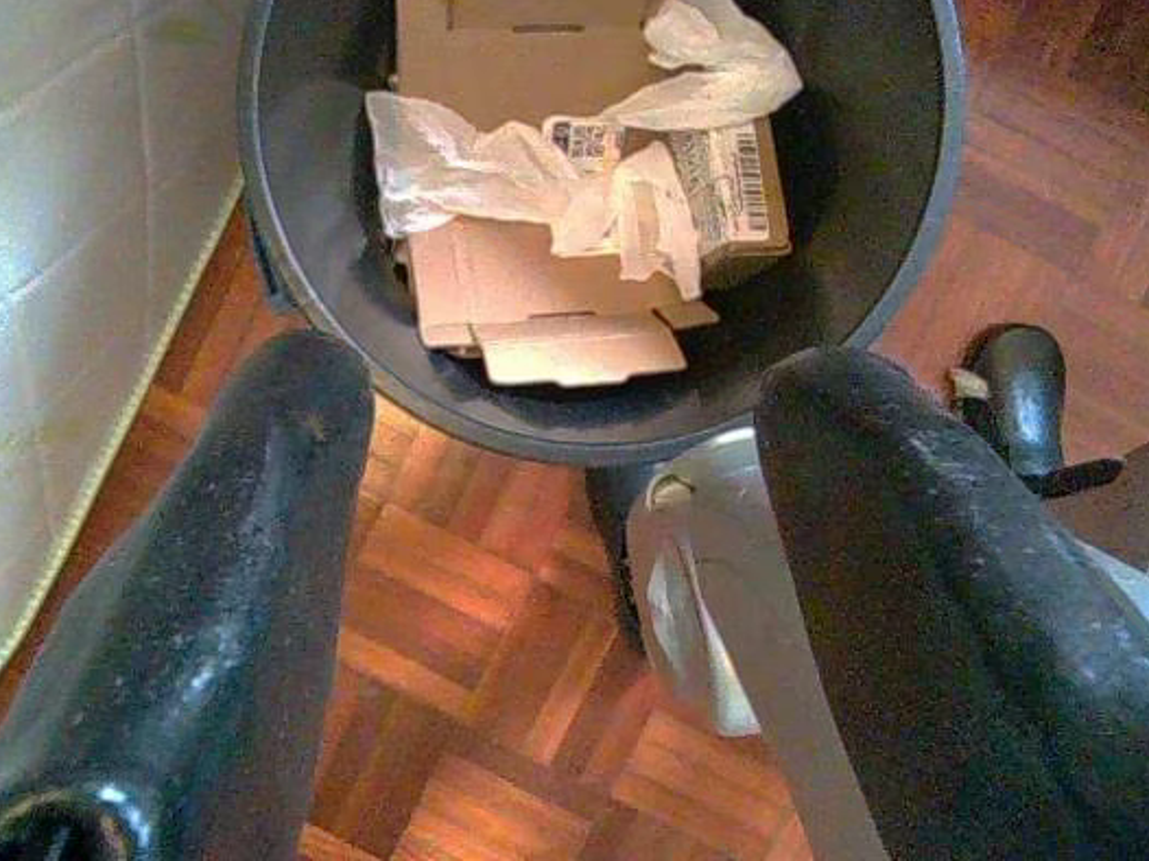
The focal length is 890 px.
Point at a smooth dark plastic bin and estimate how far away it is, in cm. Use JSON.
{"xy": [289, 9], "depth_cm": 37.9}
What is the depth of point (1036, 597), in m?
0.06
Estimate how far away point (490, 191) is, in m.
0.51
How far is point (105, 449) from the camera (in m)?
0.61
